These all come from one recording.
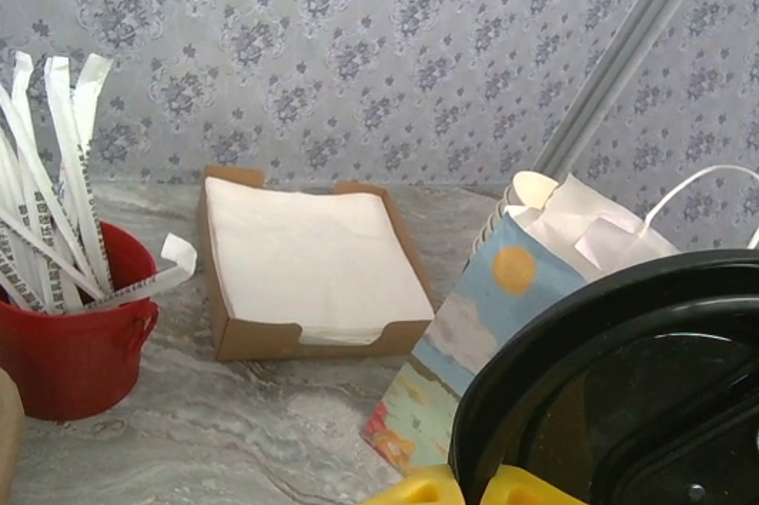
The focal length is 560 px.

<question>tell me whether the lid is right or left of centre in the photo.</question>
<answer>right</answer>
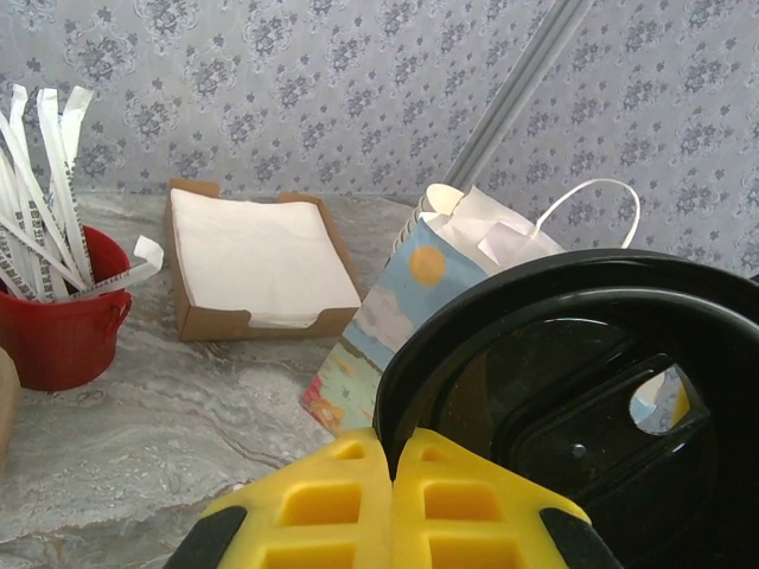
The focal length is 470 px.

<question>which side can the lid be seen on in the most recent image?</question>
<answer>right</answer>
